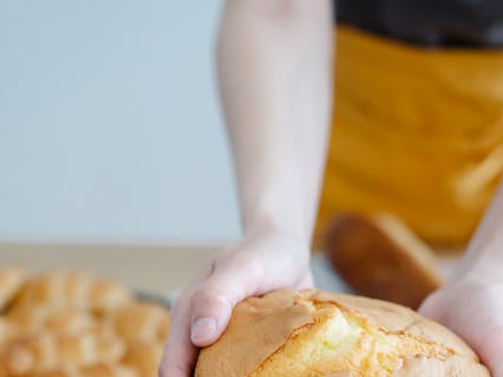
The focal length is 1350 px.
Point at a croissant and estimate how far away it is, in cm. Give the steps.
Position in the image: (66, 296)
Endpoints: (12, 303), (126, 288)
Size in pixels = √((126 - 12)² + (303 - 288)²) = 115 px
Real size ≈ 9.5 cm
Distance = focal length · real size / size in pixels = 1350 · 9.5 / 115 = 111.5 cm
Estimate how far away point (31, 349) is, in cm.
102.6
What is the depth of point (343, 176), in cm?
125.0
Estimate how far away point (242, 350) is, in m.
0.73
